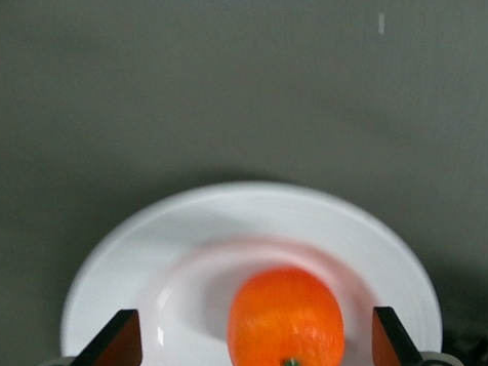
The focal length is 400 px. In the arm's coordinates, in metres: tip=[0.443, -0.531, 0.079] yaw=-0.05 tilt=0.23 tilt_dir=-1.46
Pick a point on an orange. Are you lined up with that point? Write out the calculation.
Orange: at (286, 331)
Going straight down, the gripper lands at: (260, 253)
Gap right in the picture: about 0.013 m
Gap up in the picture: about -0.023 m
Picture right, in the arm's axes = (cos(yaw), sin(yaw)) = (cos(-0.05), sin(-0.05)) = (0.999, -0.050)
Picture up, in the arm's axes = (-sin(yaw), cos(yaw)) = (0.050, 0.999)
Move = gap right * picture right + gap up * picture up = 0.013 * (0.999, -0.050) + (-0.023) * (0.050, 0.999) = (0.012, -0.024) m
Target = tip + move = (0.443, -0.531) + (0.012, -0.024) = (0.455, -0.555) m
Length of the move = sqrt(0.012^2 + (-0.024)^2) = 0.027 m
Lined up (within 0.02 m)? 0.027 >= 0.02, so no
